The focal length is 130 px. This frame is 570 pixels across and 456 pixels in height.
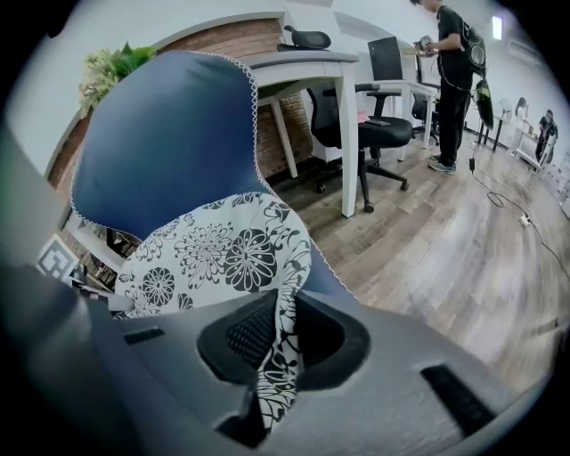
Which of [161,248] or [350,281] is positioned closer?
[161,248]

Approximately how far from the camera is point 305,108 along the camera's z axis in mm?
949

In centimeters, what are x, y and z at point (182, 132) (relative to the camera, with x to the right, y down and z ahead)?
(-18.8, -16.6, 17.9)

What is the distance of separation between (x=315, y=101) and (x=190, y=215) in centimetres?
82.9

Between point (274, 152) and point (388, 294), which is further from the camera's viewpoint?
point (274, 152)

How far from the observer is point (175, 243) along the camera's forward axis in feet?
0.693

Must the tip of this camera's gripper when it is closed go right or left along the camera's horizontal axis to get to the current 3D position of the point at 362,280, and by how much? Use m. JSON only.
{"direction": "right", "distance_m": 0.332}

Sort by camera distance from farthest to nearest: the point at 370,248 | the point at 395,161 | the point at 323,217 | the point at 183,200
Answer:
the point at 395,161
the point at 323,217
the point at 370,248
the point at 183,200

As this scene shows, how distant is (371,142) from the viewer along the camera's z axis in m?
0.507

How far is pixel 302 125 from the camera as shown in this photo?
1.062m

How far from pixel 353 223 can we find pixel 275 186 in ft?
2.432

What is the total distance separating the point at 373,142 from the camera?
19.68 inches

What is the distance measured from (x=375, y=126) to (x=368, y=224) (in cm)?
54.0

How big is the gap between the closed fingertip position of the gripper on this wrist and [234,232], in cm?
11.1

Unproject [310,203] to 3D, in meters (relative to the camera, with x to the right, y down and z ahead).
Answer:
(0.167, -0.140, 0.907)

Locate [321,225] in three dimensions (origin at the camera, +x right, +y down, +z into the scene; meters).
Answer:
(0.201, 0.011, 0.754)

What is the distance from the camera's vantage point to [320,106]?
607 mm

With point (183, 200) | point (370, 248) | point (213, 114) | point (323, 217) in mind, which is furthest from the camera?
point (323, 217)

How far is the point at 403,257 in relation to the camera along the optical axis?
49.8 centimetres

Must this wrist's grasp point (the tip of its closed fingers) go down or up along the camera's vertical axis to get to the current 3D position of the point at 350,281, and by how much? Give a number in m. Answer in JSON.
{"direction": "down", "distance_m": 0.194}

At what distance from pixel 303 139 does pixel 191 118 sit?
1199 mm

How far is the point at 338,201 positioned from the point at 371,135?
43.9cm

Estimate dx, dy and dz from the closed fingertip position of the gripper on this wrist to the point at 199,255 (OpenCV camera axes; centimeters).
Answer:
(-14.1, 0.1, 9.7)

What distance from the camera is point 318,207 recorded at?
86.0 cm

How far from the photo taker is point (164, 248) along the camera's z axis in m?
0.205

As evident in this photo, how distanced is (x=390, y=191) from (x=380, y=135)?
1.554 ft

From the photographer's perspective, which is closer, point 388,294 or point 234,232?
point 234,232
